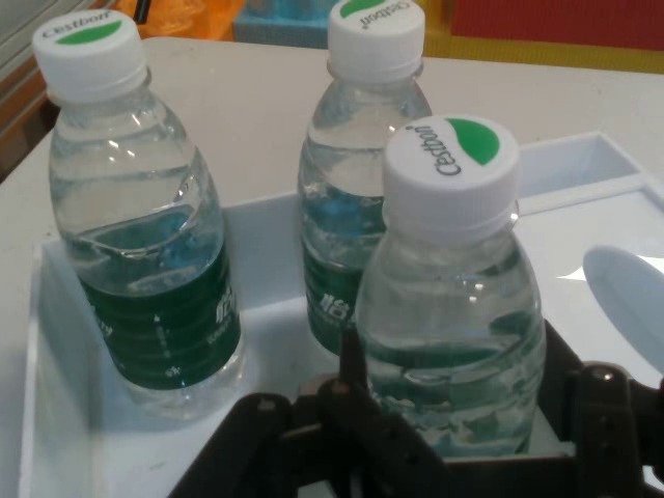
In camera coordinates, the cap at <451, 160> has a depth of 14 centimetres.
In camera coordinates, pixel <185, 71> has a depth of 58 centimetres.
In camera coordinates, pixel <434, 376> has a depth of 16 centimetres.
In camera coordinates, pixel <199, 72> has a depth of 58 centimetres.
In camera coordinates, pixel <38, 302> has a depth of 26 centimetres.
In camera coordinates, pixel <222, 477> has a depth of 11 centimetres.
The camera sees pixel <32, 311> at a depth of 26 centimetres.
